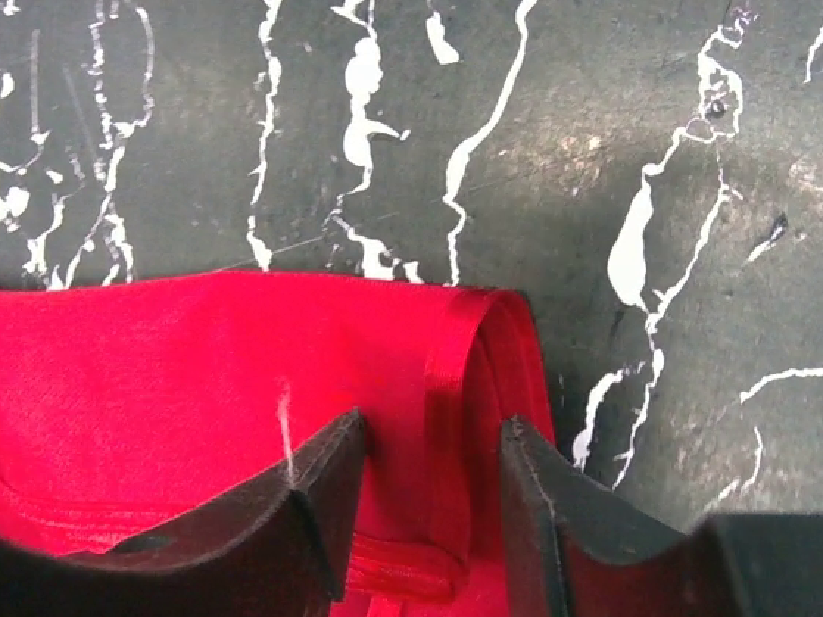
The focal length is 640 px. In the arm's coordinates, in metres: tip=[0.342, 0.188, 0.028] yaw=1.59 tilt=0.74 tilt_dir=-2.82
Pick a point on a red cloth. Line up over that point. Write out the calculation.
Red cloth: pixel (52, 414)
Spot straight below the gripper: (425, 429)
Gap right in the image ≈ -0.104 m
Gap up in the image ≈ -0.002 m
Image right, in the arm's axes = (cos(yaw), sin(yaw)) = (cos(1.59), sin(1.59)) = (-0.019, 1.000)
Image up, in the arm's axes = (-sin(yaw), cos(yaw)) = (-1.000, -0.019)
Move = gap right * image right + gap up * image up = -0.104 * (-0.019, 1.000) + (-0.002) * (-1.000, -0.019) = (0.004, -0.104) m
New position = tip + move = (0.342, 0.188) + (0.004, -0.104) = (0.346, 0.084) m
Length of the move = sqrt(0.004^2 + (-0.104)^2) = 0.104 m
Lined up before moving (within 0.02 m)? 0.104 >= 0.02, so no
